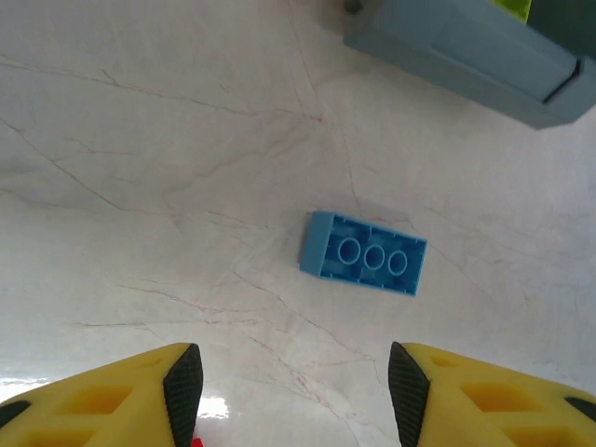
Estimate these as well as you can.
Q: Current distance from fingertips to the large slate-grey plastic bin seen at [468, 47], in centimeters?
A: 15.7cm
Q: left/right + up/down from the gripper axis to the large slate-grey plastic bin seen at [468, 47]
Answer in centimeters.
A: Right by 7.9cm; up by 7.3cm
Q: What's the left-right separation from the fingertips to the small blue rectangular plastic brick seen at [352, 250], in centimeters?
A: Right by 2.9cm
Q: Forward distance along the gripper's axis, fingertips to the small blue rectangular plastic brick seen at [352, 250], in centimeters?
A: 8.9cm
